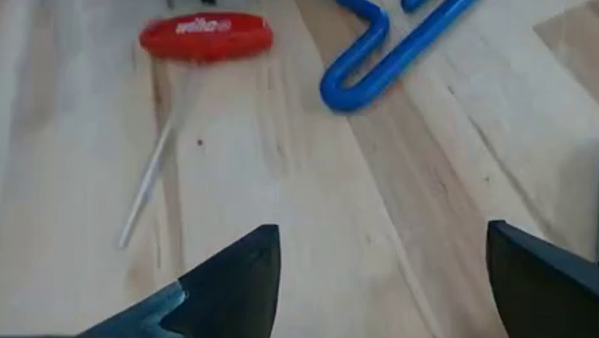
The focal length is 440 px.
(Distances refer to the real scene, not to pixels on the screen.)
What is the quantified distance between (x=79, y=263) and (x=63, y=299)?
1.5 cm

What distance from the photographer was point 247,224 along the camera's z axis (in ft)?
0.586

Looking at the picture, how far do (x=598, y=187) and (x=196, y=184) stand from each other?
0.156 meters

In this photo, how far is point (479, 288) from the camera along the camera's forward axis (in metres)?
0.136

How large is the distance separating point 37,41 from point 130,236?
0.596 ft

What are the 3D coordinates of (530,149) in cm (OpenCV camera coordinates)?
(8.4, -0.7, 15.2)

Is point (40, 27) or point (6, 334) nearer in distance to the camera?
point (6, 334)

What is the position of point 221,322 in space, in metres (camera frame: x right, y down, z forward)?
(-0.012, 0.024, 0.070)

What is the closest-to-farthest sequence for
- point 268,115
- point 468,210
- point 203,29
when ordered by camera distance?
point 468,210
point 268,115
point 203,29

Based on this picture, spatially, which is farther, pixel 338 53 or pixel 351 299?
pixel 338 53

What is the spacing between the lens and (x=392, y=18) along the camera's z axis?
0.676ft

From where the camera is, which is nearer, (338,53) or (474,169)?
(474,169)

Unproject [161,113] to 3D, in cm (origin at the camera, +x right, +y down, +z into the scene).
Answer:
(-6.8, -2.8, 22.8)

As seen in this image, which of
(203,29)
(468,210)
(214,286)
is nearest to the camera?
(214,286)

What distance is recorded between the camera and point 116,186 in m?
0.214

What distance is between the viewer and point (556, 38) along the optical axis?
0.170 meters

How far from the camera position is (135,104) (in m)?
0.238

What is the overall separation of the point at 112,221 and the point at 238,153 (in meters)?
0.064

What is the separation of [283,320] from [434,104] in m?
0.102

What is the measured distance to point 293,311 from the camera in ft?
0.508

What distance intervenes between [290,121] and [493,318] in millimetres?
113

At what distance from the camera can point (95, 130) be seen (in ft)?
0.783

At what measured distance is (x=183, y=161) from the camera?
0.679 feet
